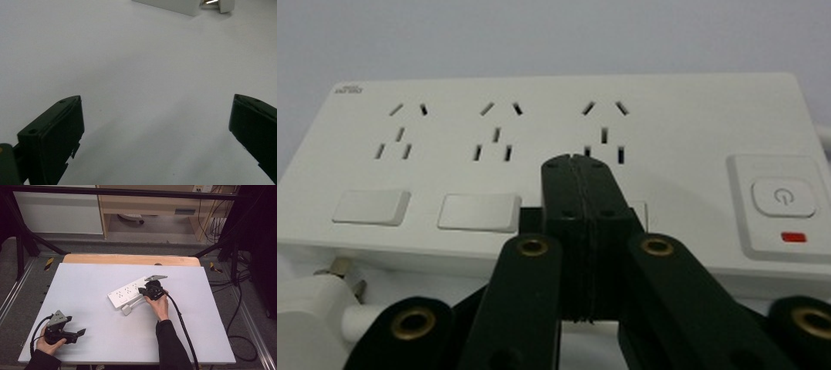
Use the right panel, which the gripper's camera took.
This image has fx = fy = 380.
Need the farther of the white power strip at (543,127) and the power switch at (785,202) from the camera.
Probably the white power strip.
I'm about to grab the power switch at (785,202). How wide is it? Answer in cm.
Looks like 1.8 cm.
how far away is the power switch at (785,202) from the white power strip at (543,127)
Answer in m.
roughly 0.089 m
